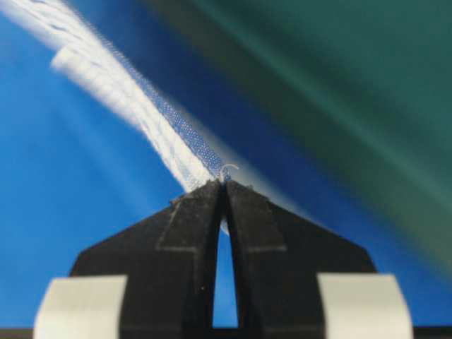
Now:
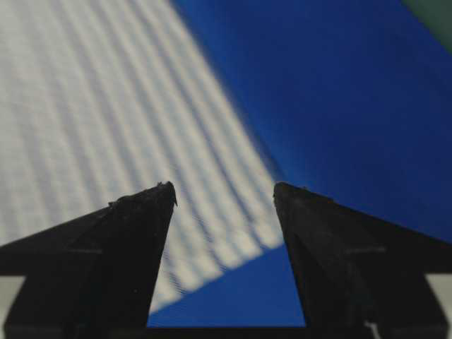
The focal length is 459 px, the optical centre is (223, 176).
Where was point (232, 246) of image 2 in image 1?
out of view
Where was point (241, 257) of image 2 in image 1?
out of view
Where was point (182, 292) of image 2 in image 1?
out of view
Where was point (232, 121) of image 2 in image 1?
hidden
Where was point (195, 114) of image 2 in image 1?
hidden
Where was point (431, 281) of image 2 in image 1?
on the gripper
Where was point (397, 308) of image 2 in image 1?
on the gripper
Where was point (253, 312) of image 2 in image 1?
out of view
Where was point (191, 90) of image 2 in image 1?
hidden
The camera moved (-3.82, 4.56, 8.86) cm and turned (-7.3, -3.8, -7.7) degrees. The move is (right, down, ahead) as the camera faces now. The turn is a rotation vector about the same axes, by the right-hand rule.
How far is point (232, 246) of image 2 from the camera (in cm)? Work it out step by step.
In image 1: out of view, so can't triangulate
Depth: about 27.9 cm
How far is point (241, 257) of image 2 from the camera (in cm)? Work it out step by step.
In image 1: out of view, so can't triangulate
Depth: about 27.7 cm
